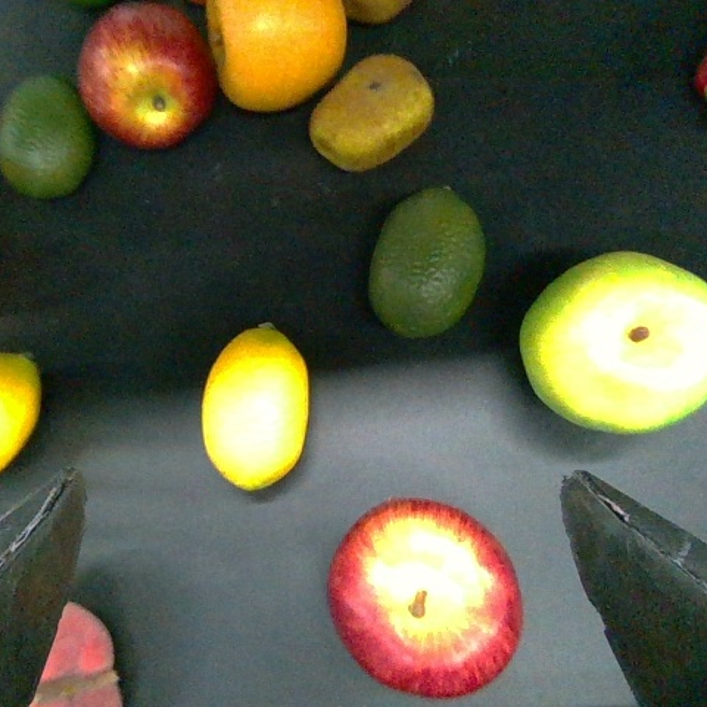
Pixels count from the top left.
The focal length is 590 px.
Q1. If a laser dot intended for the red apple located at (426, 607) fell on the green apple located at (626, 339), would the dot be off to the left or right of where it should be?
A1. Right.

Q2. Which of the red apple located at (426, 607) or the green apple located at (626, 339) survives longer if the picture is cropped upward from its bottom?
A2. The green apple.

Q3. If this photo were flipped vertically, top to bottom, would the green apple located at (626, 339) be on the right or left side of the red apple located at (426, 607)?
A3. Right.

